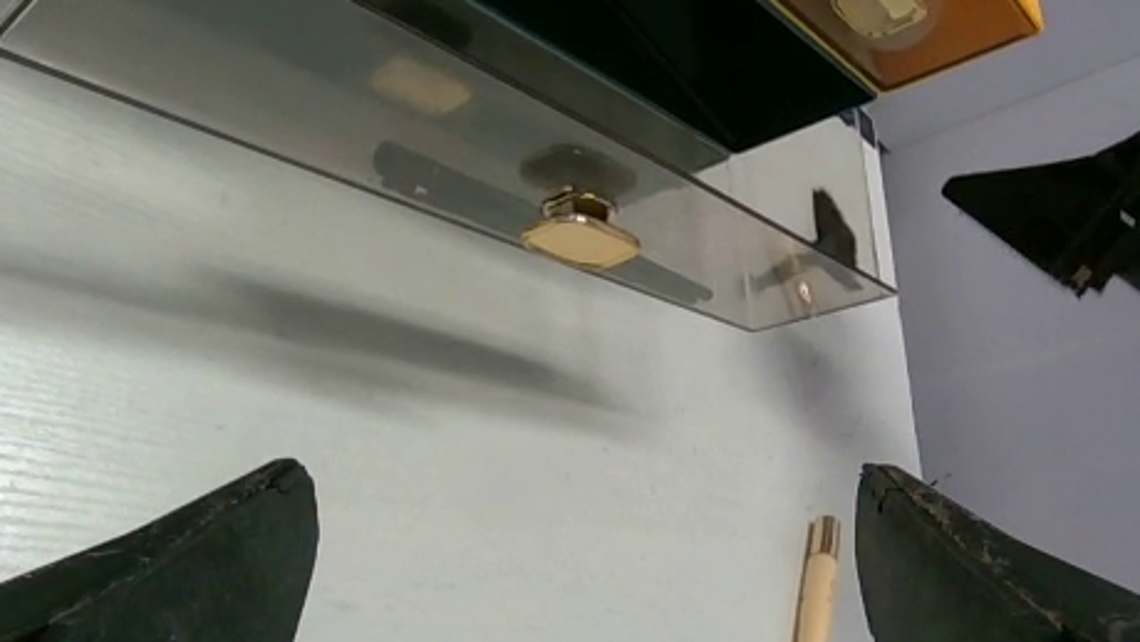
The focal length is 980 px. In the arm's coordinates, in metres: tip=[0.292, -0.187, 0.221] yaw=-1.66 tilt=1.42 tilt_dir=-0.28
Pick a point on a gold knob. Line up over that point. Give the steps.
Gold knob: at (581, 229)
Spot straight below the gripper: (4, 635)
Error right in the image ≈ 0.083 m
Error up in the image ≈ 0.121 m
Image right, in the arm's axes = (cos(yaw), sin(yaw)) = (cos(-1.66), sin(-1.66)) = (-0.089, -0.996)
Image up, in the arm's axes = (-sin(yaw), cos(yaw)) = (0.996, -0.089)
Move = error right · image right + error up · image up = 0.083 · (-0.089, -0.996) + 0.121 · (0.996, -0.089) = (0.113, -0.093) m
Target = tip + move = (0.292, -0.187) + (0.113, -0.093) = (0.405, -0.280) m
Length of the move = √(0.113² + (-0.093)²) = 0.146 m
Lined up to begin with (within 0.02 m)? 0.146 ≥ 0.02, so no
